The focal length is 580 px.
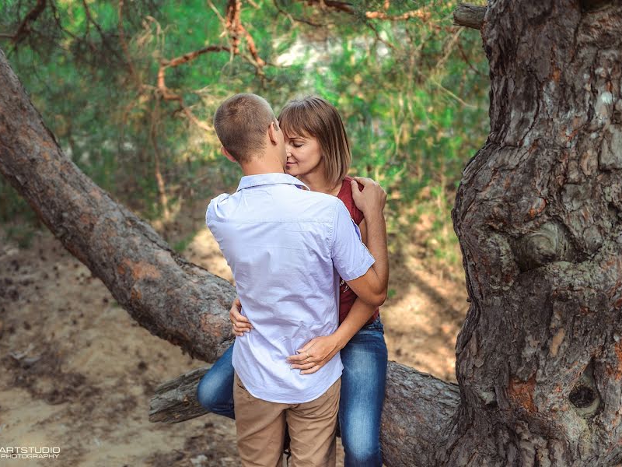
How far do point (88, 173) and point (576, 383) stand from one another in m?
5.02

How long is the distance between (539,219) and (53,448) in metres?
2.94

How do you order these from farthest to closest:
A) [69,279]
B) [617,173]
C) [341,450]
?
[69,279] > [341,450] > [617,173]

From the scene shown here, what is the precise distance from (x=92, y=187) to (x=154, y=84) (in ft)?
6.08

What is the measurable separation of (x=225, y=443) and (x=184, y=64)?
3330mm

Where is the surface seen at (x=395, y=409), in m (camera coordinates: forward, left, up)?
(2.01, -0.29, -0.61)

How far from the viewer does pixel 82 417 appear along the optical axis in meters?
3.63

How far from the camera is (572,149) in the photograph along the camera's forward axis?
140cm

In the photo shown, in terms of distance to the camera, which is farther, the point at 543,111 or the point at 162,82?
the point at 162,82

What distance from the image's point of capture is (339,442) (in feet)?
12.3

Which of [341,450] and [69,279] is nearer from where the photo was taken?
[341,450]

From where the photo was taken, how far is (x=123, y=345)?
4.54m

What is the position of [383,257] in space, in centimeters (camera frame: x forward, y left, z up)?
(185, -23, -8)

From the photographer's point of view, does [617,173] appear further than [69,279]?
No

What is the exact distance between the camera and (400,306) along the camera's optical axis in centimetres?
558

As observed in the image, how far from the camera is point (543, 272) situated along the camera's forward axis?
1.47 metres

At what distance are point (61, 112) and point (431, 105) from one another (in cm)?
332

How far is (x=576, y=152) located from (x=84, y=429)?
3.20 metres

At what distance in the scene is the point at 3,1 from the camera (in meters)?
4.48

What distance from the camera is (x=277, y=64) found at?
443 cm

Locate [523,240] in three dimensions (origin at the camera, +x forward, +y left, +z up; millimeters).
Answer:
(1459, -528, -18)

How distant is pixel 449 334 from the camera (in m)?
5.29

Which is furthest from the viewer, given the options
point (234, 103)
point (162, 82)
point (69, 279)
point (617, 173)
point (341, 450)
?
point (69, 279)
